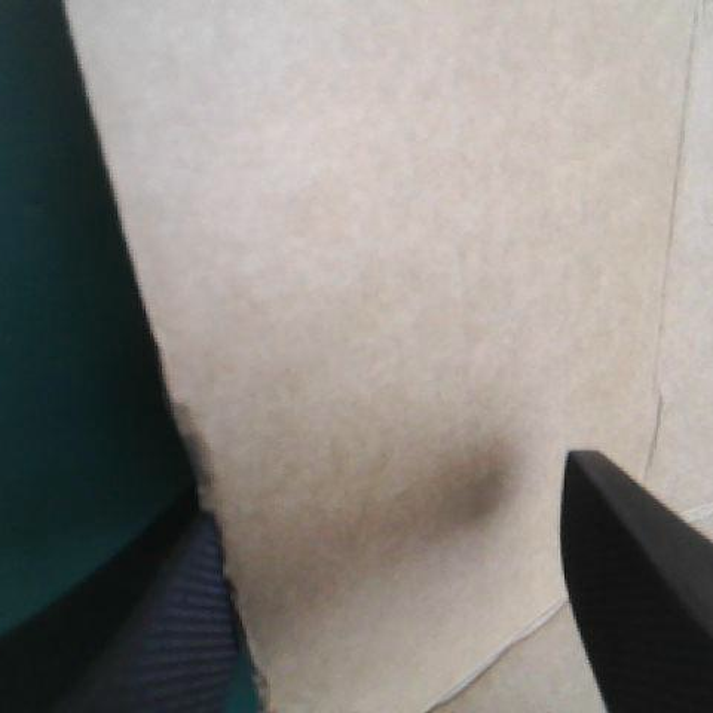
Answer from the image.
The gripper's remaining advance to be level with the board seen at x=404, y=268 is 0.5 cm.
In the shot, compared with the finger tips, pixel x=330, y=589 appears lower.
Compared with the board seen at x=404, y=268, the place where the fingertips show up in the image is lower.
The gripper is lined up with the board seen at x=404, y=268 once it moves 0.1 cm to the left and 4.0 cm up.
